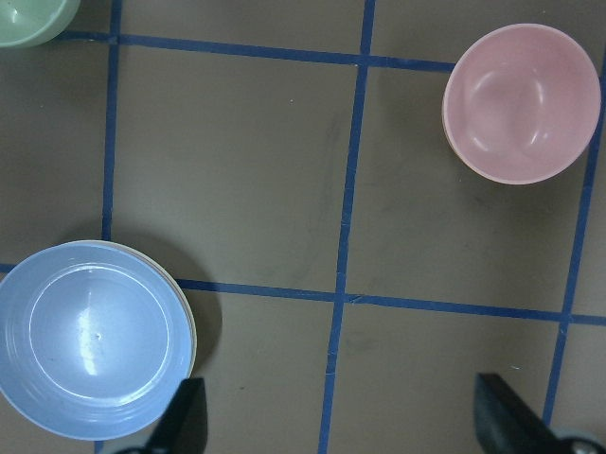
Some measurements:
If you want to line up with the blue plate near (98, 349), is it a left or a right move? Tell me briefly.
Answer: Left, I think.
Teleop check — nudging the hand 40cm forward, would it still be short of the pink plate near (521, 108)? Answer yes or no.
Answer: no
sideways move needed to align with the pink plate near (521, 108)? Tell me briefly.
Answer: My estimate is 19.6cm right.
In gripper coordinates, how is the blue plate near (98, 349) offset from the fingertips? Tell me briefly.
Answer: You'd move 23.1cm left, 10.4cm down and 29.2cm forward.
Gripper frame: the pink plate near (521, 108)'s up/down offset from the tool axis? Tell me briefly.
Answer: You need 14.2cm up.
